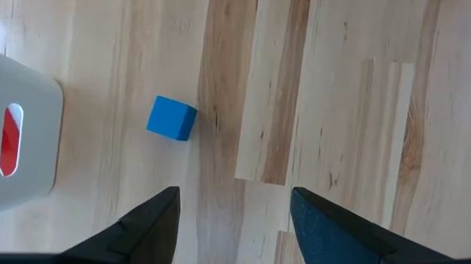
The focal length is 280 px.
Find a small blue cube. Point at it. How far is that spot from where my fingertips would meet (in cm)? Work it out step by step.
Where the fingertips would meet: at (240, 201), depth: about 11.0 cm
Small blue cube: at (172, 116), depth: about 22.6 cm
Forward = object depth - fingertip depth = 22.6 - 11.0 = 11.6 cm
Right of the fingertips: about -4.5 cm
Down from the fingertips: about -4.9 cm
Total distance = sqrt(forward^2 + right^2 + down^2) = sqrt(11.6^2 + (-4.5)^2 + (-4.9)^2) = 13.4 cm
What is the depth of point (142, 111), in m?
0.262
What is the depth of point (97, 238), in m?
0.065
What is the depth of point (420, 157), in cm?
22.2
